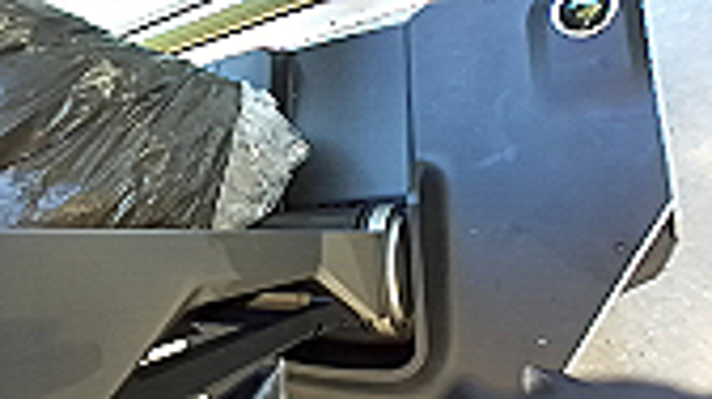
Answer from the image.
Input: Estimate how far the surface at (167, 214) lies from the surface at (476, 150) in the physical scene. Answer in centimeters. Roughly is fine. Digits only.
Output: 29
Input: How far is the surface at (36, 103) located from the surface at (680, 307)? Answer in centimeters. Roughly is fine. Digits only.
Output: 77
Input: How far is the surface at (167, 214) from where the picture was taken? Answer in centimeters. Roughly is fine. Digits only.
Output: 28
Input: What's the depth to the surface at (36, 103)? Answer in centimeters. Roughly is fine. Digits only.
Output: 24
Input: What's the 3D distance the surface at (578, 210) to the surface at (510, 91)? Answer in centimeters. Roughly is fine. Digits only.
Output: 13
